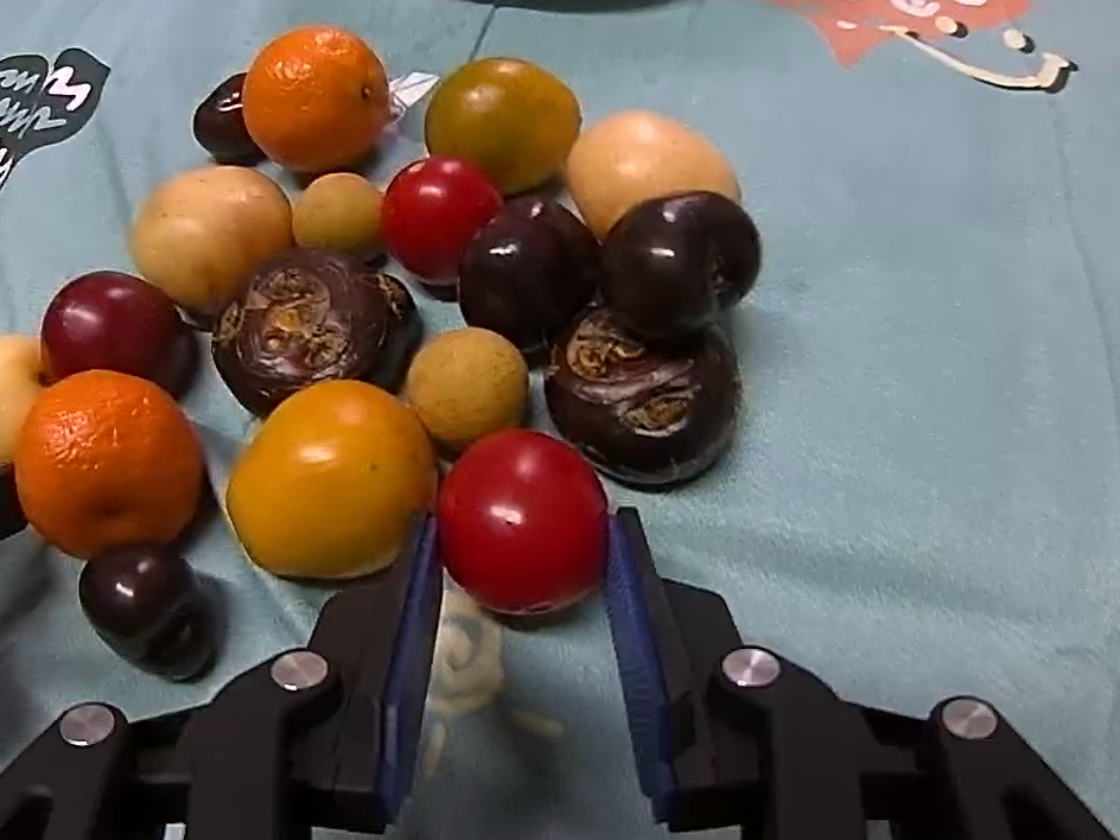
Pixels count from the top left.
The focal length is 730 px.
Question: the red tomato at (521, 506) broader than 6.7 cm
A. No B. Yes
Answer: A.

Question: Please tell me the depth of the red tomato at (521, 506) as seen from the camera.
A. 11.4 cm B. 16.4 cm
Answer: A.

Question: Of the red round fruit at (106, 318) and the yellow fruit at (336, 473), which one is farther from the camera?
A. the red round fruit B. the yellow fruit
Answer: A.

